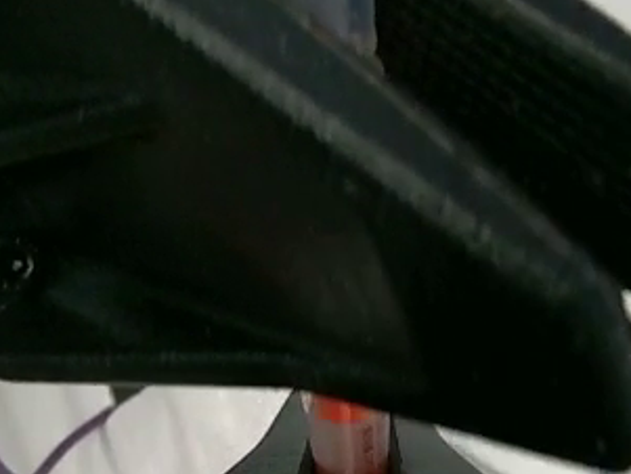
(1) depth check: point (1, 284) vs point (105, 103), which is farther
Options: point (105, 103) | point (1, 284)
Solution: point (1, 284)
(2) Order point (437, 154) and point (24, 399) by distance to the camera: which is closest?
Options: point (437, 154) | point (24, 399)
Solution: point (437, 154)
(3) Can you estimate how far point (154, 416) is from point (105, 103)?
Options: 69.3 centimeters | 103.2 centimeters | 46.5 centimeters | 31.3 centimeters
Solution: 46.5 centimeters
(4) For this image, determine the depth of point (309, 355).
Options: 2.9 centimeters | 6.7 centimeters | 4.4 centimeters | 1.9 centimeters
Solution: 6.7 centimeters
